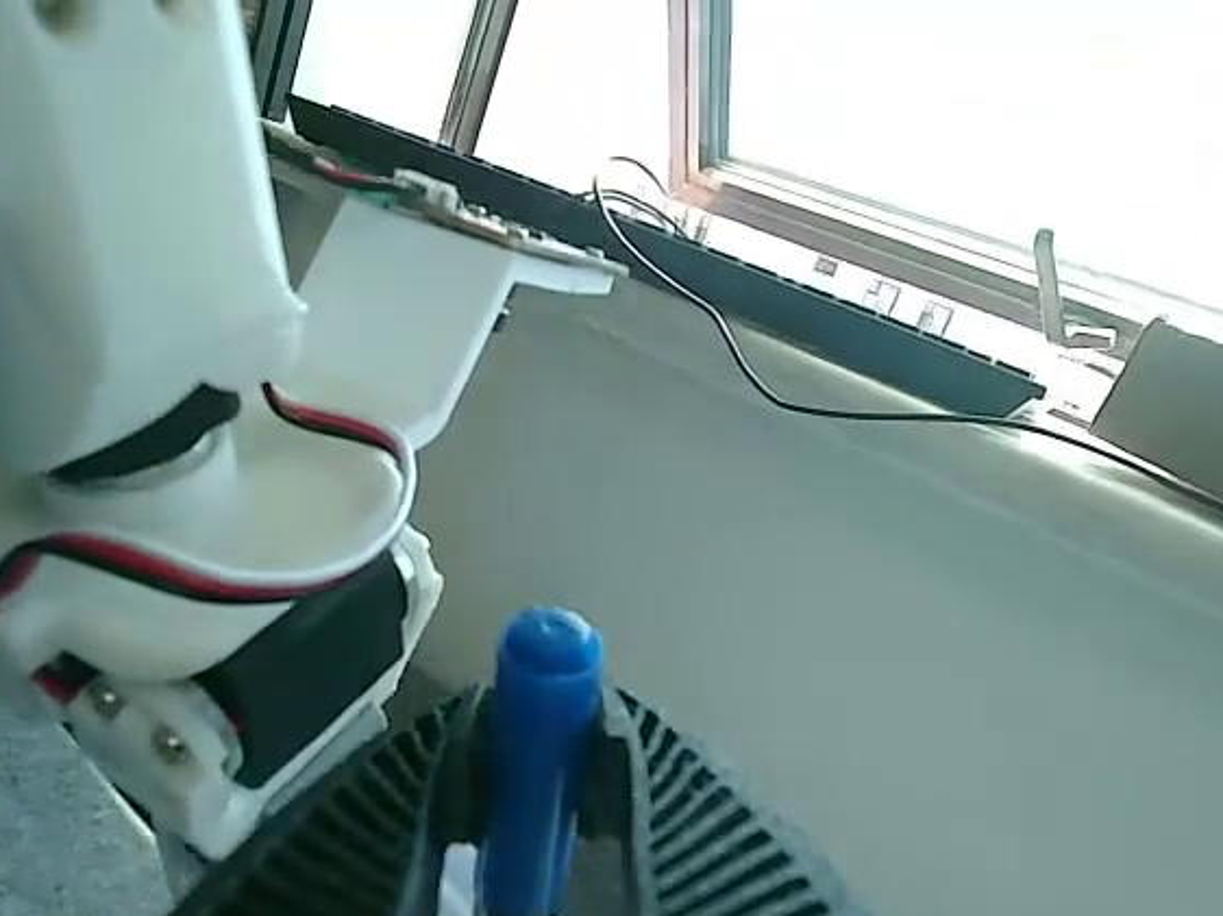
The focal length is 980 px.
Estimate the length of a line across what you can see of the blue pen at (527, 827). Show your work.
Real size ≈ 1.2 cm
Edges: (488, 821), (574, 836)
Apparent size = √((574 − 488)² + (836 − 821)²) = 87 px
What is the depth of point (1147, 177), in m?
0.747
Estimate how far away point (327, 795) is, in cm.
10.3
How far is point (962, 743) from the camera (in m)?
0.424
